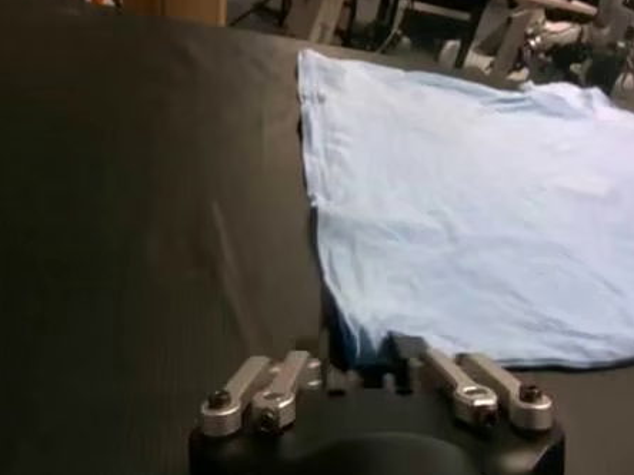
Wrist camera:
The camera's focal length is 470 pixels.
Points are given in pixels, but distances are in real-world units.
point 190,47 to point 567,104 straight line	18.6 in.
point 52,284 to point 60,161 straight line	4.3 in.
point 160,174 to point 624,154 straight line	19.3 in.
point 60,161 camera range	12.2 in.
